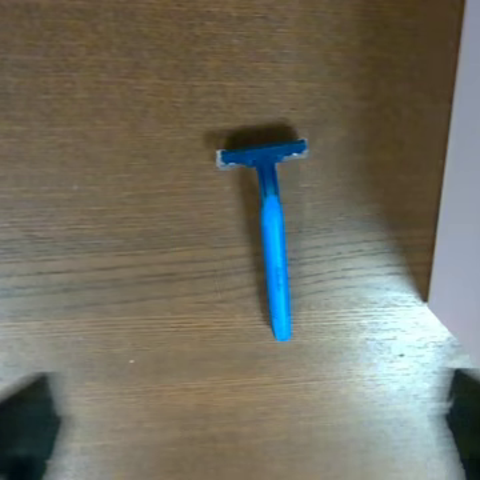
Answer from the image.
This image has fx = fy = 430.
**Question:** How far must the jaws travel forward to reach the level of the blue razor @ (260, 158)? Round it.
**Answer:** 13 centimetres

